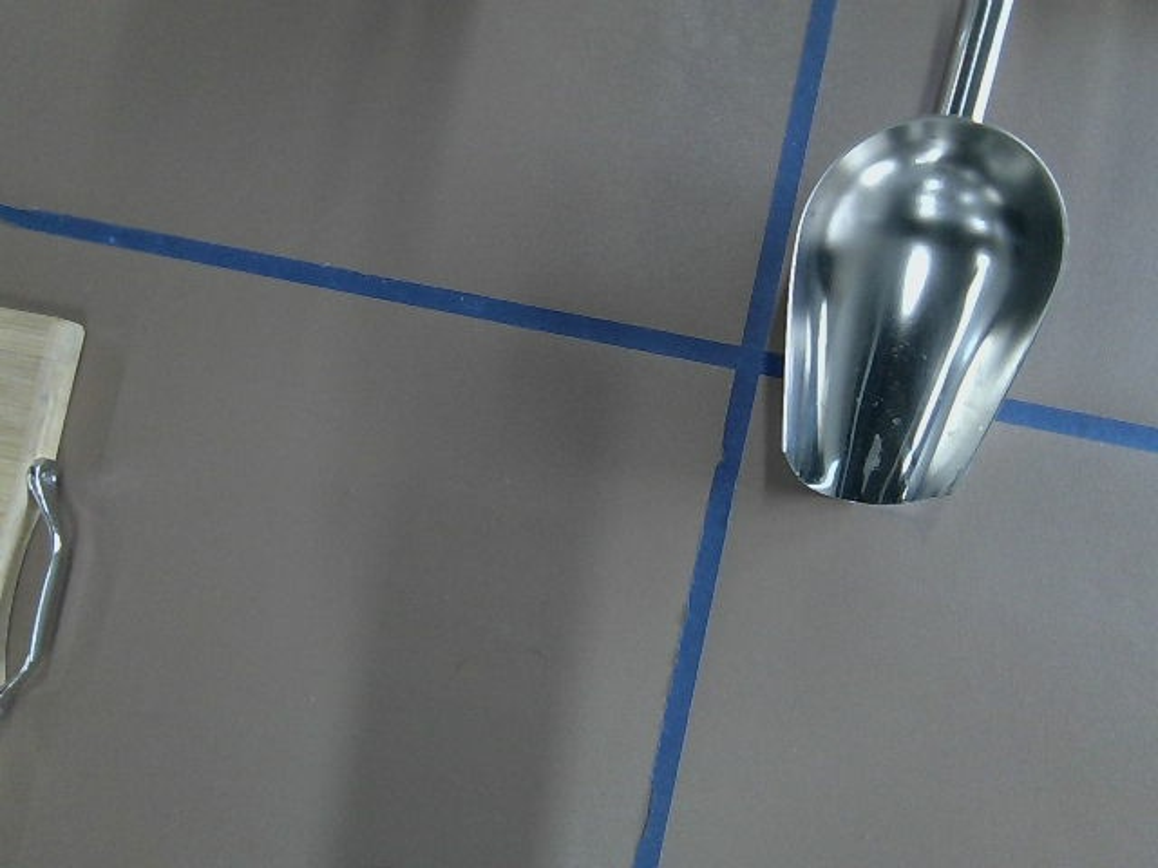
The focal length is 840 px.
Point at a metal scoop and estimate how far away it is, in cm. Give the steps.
Location: (920, 326)
Endpoints: (797, 232), (1059, 269)
Size in the image = √((1059 - 797)² + (269 - 232)²) = 265 px
True size ≈ 9.6 cm
Distance from the camera = focal length × true size / size in the image = 840 × 9.6 / 265 = 30.4 cm
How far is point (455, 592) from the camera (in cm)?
35.5
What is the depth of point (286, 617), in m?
0.359
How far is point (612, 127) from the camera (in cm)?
36.2
